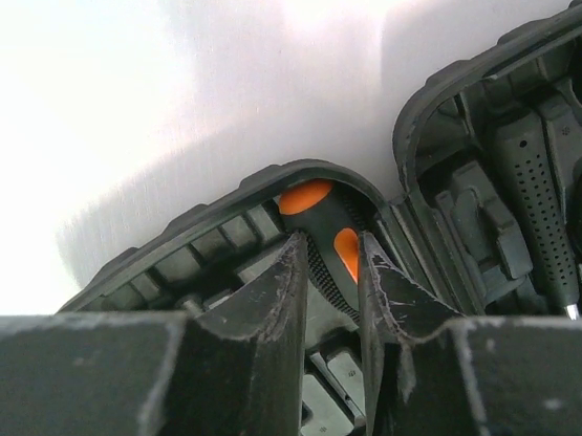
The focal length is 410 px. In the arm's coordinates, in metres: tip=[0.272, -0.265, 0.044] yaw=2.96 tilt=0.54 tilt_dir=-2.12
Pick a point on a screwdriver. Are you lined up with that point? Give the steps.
Screwdriver: at (313, 208)
Where the gripper would land: (329, 237)
Error right in the picture ~ -0.006 m
Error up in the picture ~ 0.011 m
Picture right, in the arm's axes = (cos(yaw), sin(yaw)) = (cos(2.96), sin(2.96)) = (-0.984, 0.181)
Picture up, in the arm's axes = (-sin(yaw), cos(yaw)) = (-0.181, -0.984)
Move = error right * picture right + error up * picture up = -0.006 * (-0.984, 0.181) + 0.011 * (-0.181, -0.984) = (0.004, -0.012) m
Target = tip + move = (0.272, -0.265) + (0.004, -0.012) = (0.276, -0.277) m
Distance to move = sqrt(0.004**2 + (-0.012)**2) = 0.013 m
Lined up (within 0.02 m)? 0.013 < 0.02, so yes
